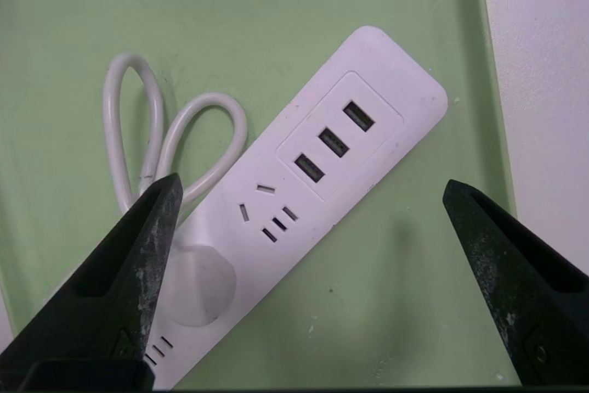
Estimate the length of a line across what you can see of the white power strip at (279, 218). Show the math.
Actual size ≈ 4.8 cm
Edge pixels: (230, 169), (310, 249)
Size in pixels = √((310 − 230)² + (249 − 169)²) = 113 px
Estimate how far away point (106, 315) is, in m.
0.07
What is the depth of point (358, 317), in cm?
18.0
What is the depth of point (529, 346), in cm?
8.0
